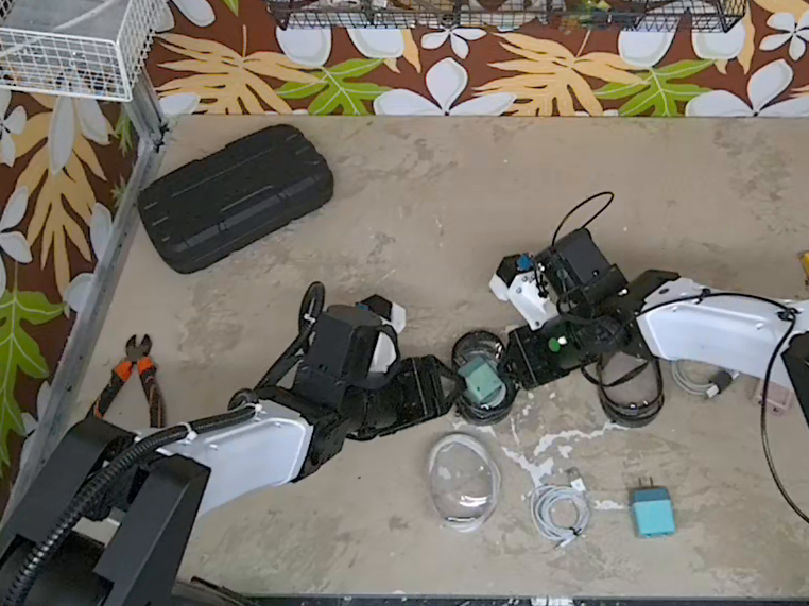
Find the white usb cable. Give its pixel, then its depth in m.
(541, 508), 0.856 m
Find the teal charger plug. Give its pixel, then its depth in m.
(653, 506), 0.851 m
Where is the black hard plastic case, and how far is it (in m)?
(195, 211), 1.044 m
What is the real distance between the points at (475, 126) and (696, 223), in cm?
37.5
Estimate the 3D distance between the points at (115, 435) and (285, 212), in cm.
59.9
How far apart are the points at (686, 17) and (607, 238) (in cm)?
33.8
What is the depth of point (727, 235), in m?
1.109
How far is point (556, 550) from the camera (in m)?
0.833
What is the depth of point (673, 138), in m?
1.226
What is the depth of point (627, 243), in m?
1.093
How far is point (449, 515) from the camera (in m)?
0.851
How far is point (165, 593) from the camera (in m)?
0.469
